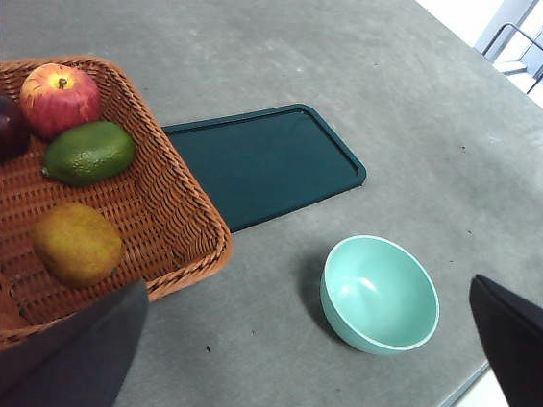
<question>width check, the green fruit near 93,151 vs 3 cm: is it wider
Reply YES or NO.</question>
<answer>YES.</answer>
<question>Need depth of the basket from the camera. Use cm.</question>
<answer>Roughly 41.3 cm.</answer>
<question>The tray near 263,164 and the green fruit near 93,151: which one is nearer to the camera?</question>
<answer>The green fruit, by the look of it.</answer>
